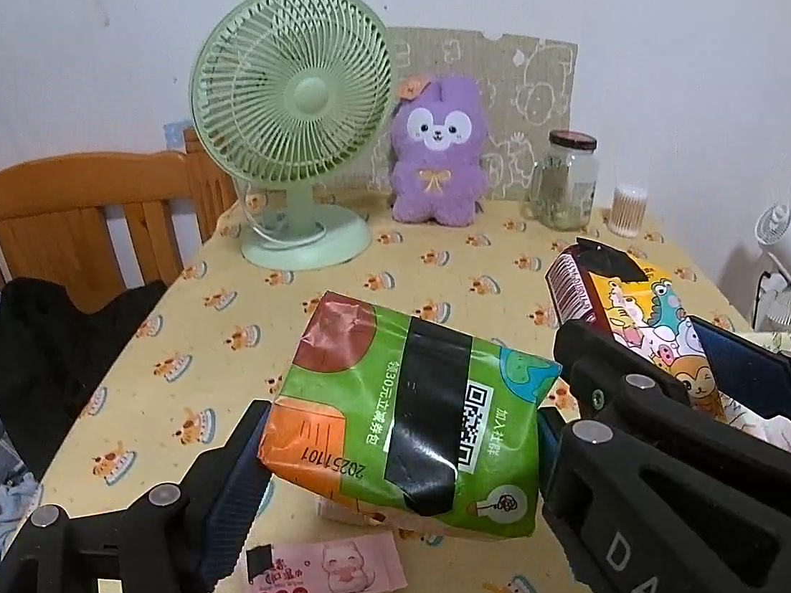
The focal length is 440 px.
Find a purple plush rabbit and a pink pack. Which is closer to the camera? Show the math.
Purple plush rabbit: pixel (438, 123), depth ~ 58.5 cm
Pink pack: pixel (358, 567), depth ~ 21.6 cm
Compare the depths: 21.6 < 58.5
Answer: pink pack
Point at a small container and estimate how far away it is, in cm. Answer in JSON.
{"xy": [561, 198], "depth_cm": 60.4}
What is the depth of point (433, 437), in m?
0.103
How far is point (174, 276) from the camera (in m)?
0.775
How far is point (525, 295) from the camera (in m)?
0.477
